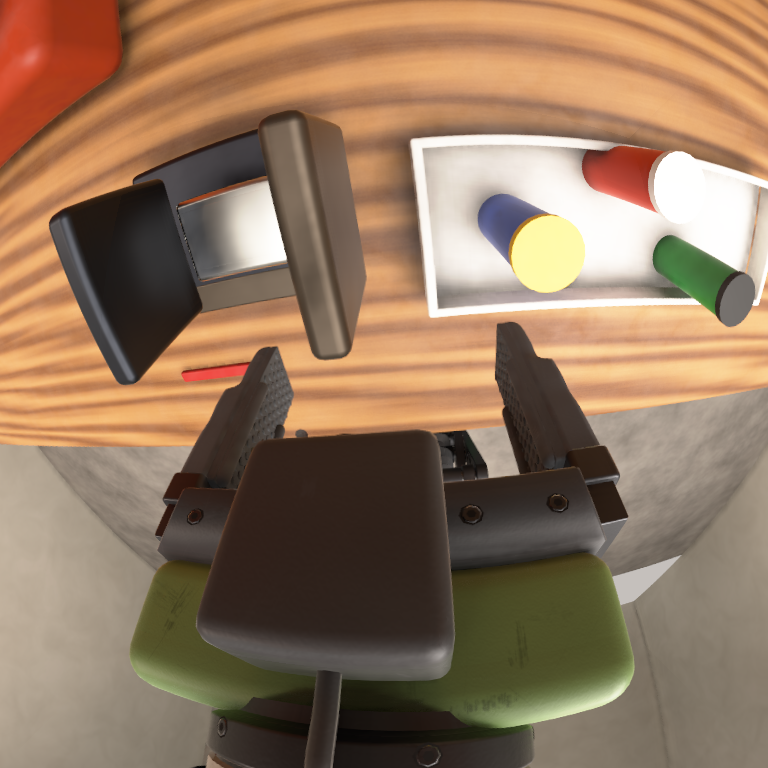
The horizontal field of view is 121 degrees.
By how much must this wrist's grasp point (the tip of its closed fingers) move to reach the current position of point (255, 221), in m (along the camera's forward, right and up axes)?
(0.111, -0.109, 0.125)

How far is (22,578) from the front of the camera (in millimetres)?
1503

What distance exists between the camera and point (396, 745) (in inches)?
1.18

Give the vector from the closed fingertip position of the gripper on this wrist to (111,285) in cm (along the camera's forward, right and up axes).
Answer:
(3.9, -19.1, 5.8)

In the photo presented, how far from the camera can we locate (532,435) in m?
0.097

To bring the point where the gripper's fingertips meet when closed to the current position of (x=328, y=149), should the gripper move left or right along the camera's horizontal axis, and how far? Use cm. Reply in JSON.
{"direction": "left", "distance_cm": 3.4}

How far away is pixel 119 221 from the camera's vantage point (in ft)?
0.651

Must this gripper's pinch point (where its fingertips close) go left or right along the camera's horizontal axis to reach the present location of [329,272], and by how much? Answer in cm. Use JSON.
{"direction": "left", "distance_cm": 2.9}

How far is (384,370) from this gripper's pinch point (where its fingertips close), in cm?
32.4

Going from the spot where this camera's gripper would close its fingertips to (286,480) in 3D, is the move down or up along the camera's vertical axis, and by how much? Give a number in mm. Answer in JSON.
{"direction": "down", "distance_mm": 24}

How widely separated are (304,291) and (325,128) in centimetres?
10.0

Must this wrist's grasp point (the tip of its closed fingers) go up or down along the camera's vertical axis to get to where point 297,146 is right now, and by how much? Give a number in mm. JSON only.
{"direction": "up", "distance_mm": 97}

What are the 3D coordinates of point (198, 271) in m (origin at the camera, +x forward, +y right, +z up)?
(0.294, -0.171, 0.104)

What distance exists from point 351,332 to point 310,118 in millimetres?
121

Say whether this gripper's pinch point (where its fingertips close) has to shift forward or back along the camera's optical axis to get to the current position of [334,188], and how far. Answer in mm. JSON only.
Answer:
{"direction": "forward", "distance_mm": 31}

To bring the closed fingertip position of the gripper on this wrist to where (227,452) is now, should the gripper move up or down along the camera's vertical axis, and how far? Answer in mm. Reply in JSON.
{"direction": "down", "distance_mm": 31}

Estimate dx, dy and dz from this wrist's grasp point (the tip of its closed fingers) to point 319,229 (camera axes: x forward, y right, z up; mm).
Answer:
(5, -33, 64)

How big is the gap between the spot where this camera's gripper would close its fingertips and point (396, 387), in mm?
341

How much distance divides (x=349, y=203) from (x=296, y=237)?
97 millimetres

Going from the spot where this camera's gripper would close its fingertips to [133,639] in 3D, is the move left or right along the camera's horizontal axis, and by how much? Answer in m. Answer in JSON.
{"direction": "left", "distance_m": 0.051}
